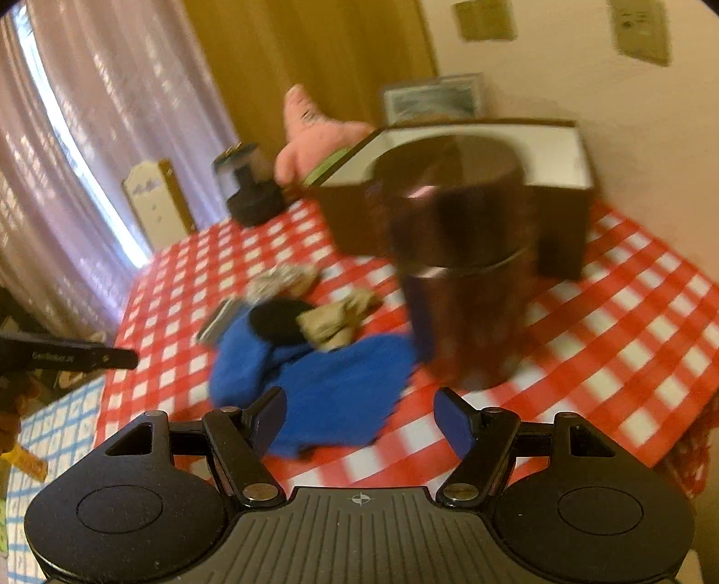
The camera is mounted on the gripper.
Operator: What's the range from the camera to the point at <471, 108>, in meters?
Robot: 0.579 meters
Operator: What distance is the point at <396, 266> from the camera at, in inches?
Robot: 9.1 inches
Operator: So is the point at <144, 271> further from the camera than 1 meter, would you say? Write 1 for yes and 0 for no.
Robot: 0
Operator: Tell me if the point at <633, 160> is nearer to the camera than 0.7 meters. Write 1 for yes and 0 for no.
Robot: 1
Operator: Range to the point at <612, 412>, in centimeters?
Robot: 21.5 centimeters
